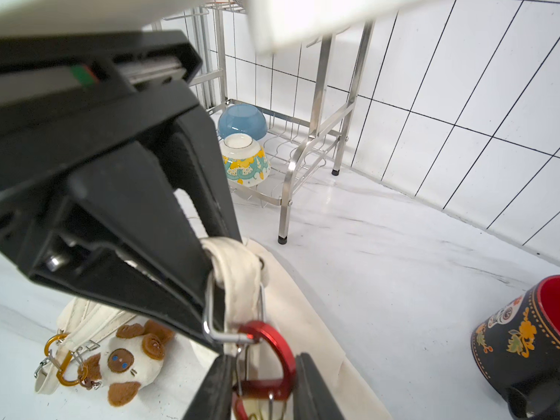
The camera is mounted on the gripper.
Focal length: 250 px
wrist camera vertical offset from the gripper axis to the brown plush decoration near (121, 391)
A rough figure will do. Down by 17 centimetres.
how far is the brown-and-white plush in front of gripper along the direction its pointing
A rough figure will do. 12 centimetres.
Is the gap between the fingertips and the red carabiner near (258, 389) smaller than 2.4 centimetres? True or false? True.
In gripper-forward terms, how far away is the brown plush decoration near (121, 391) from the tips? A rough figure will do. 10 centimetres.
Would the gripper have to move left or right to meet the brown-and-white plush? Left.
